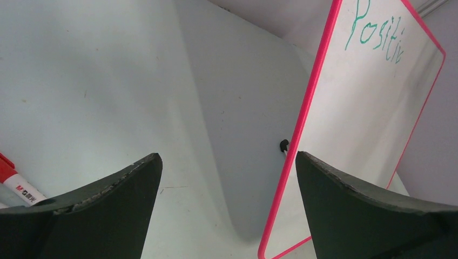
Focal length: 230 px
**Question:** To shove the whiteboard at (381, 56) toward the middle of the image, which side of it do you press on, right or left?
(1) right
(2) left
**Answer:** 1

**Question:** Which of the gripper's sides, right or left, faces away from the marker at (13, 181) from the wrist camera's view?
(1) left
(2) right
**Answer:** 2

